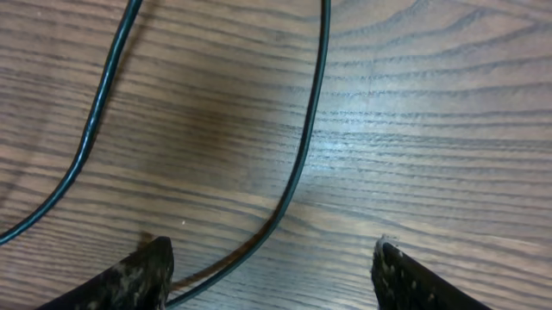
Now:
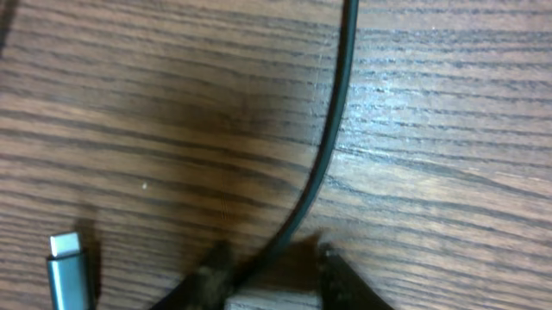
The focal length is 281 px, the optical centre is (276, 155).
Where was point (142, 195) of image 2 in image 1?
[182, 228]
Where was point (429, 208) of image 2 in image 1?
[361, 240]
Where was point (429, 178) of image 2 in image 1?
[361, 222]
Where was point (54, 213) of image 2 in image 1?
[124, 238]
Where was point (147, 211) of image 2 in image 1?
[185, 238]
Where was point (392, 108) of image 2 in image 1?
[339, 179]
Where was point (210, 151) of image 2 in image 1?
[226, 202]
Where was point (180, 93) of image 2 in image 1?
[208, 166]
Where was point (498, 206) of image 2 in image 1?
[402, 239]
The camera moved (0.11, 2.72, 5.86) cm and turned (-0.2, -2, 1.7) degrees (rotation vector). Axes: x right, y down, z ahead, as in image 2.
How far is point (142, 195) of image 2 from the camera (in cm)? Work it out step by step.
In image 1: (182, 228)
Lens distortion: small
Without the rotation = (182, 228) rotated by (0.2, 2, -1.7) degrees = (195, 229)
Parallax in x = 195 − 142 = 53 px
Pixels from centre = 195 − 276 = -81 px
Depth = (focal length × move right − pixels from centre × move ahead) / parallax = (281 × 0.11 − (-81) × 5.86) / 53 = (30.91 − (-474.66)) / 53 = 505.57 / 53 = 9.5 cm
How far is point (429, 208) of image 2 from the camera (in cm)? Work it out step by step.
In image 1: (361, 240)
Lens distortion: small
Without the rotation = (361, 240) rotated by (0.2, 2, -1.7) degrees = (374, 237)
Parallax in x = 374 − 429 = -55 px
Pixels from centre = 374 − 276 = 98 px
Depth = (focal length × move right − pixels from centre × move ahead) / parallax = (281 × 0.11 − 98 × 5.86) / (-55) = (30.91 − 574.28) / (-55) = -543.37 / (-55) = 9.9 cm
